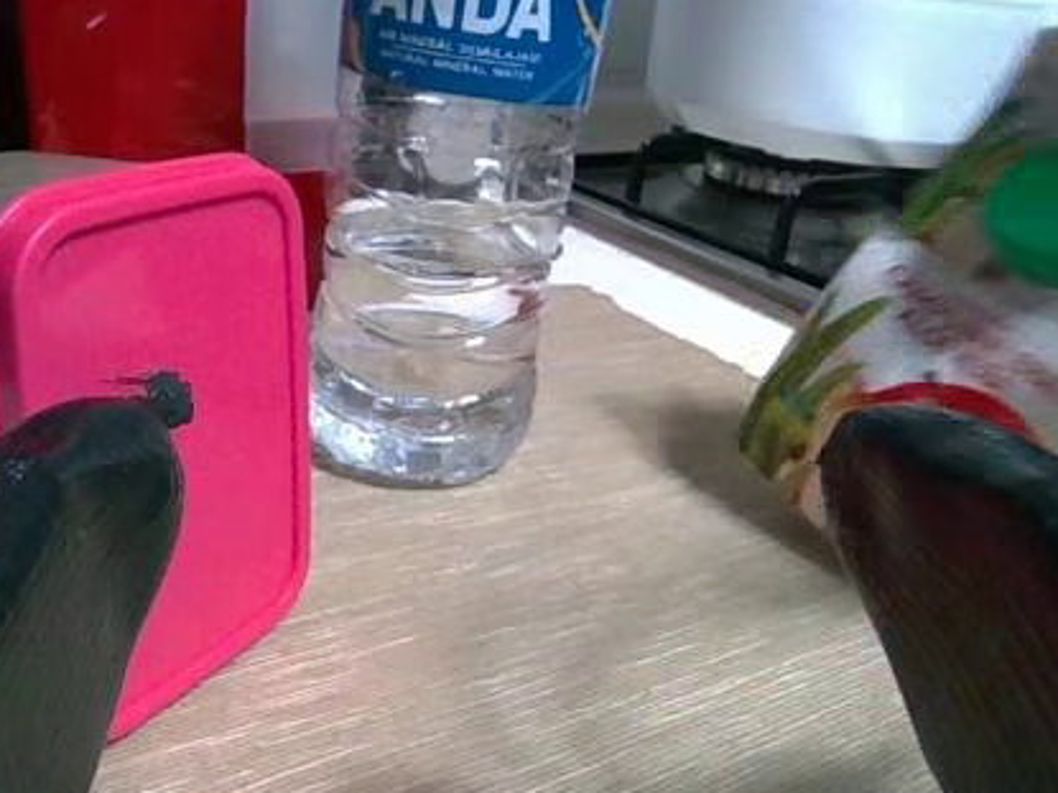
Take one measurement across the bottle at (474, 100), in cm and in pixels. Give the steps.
True size ≈ 5.4 cm
Opposite edges: (343, 81), (582, 117)
Size in pixels = √((582 − 343)² + (117 − 81)²) = 242 px
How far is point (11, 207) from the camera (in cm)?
14.0
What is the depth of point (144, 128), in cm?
29.6
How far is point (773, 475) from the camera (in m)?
0.25
